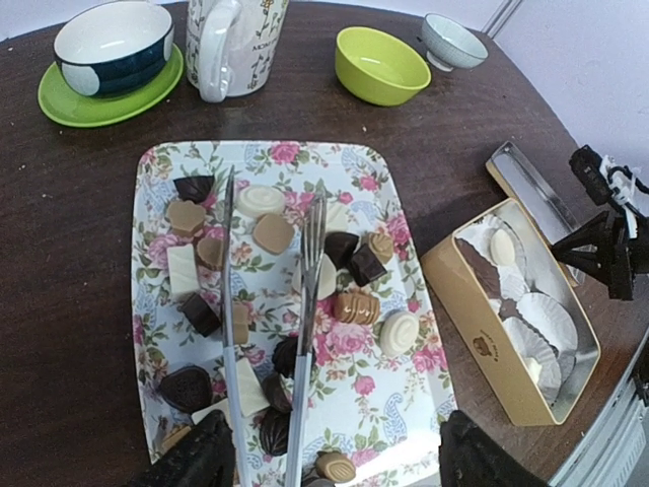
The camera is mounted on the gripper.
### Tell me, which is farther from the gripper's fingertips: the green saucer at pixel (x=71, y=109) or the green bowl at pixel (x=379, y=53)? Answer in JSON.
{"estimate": "green bowl"}

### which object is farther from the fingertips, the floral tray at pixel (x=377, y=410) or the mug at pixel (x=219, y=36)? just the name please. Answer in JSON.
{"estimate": "mug"}

